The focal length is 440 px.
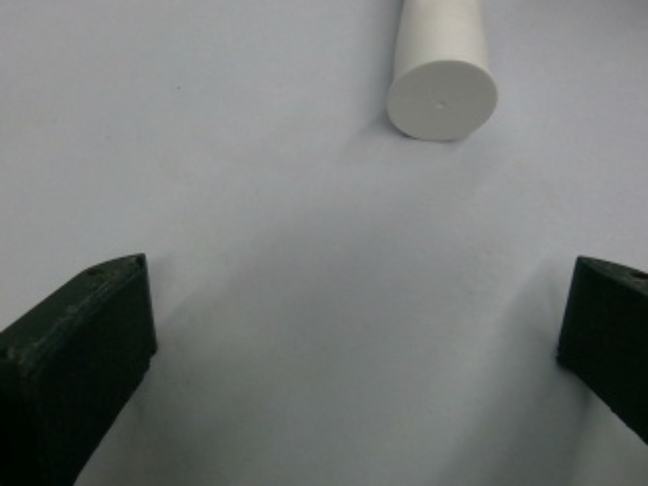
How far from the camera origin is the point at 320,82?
13.6 centimetres

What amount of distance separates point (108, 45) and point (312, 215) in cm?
9.3

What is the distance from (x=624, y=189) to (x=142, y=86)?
0.467 feet

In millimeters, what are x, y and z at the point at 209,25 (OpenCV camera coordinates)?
(-39, -73, 147)

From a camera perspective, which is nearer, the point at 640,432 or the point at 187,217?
the point at 640,432

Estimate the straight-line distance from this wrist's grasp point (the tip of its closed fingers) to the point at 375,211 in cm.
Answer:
1.7

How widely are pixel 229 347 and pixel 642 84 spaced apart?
14.5cm

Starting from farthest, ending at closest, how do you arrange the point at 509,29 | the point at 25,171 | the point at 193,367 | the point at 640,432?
the point at 509,29
the point at 25,171
the point at 193,367
the point at 640,432

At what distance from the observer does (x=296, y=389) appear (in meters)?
0.096

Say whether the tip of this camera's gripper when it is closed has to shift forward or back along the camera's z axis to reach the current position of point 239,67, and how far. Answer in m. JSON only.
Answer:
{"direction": "forward", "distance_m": 0.025}

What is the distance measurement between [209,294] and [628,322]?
0.085 m

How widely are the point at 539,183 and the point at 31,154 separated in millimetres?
142

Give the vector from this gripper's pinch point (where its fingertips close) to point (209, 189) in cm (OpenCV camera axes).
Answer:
(-3.9, -2.2, 0.5)

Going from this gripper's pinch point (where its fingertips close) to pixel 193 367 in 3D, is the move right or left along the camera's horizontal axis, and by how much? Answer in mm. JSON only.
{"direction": "left", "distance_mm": 37}

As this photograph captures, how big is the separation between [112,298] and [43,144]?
82 millimetres

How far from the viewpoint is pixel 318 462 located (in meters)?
0.090

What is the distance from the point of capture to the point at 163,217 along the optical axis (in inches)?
4.51

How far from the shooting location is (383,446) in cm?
9.1

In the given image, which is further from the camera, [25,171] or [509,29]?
[509,29]

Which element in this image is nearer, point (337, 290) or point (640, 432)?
point (640, 432)

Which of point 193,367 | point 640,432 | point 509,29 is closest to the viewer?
point 640,432

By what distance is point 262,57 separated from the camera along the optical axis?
0.460 ft

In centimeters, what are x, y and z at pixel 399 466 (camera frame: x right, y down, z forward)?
(1.6, 4.6, 9.0)

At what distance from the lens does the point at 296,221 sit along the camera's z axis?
0.376 feet

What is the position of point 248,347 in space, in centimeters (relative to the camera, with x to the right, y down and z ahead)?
(-1.7, 2.4, 10.0)

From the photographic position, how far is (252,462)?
3.52 inches

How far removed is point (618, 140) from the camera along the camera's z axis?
127 millimetres
